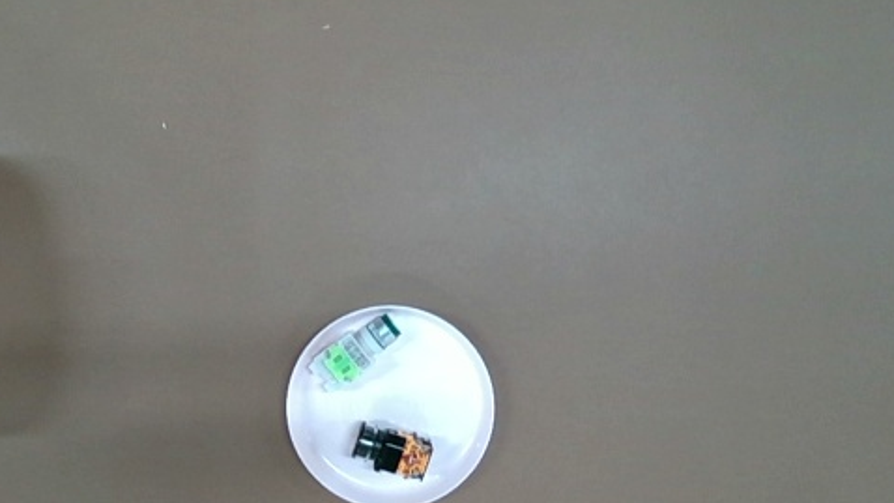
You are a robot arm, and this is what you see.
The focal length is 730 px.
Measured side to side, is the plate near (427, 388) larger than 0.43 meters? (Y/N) N
